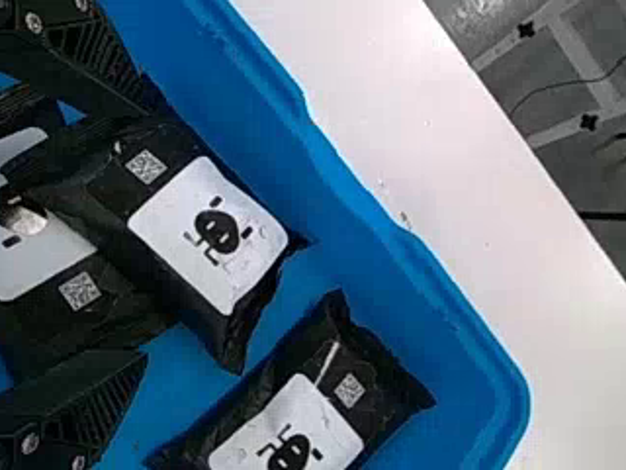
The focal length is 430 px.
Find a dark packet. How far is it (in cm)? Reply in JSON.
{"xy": [126, 173], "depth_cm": 19.6}
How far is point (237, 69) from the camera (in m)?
0.20
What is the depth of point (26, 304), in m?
0.19
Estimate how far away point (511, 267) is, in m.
0.33
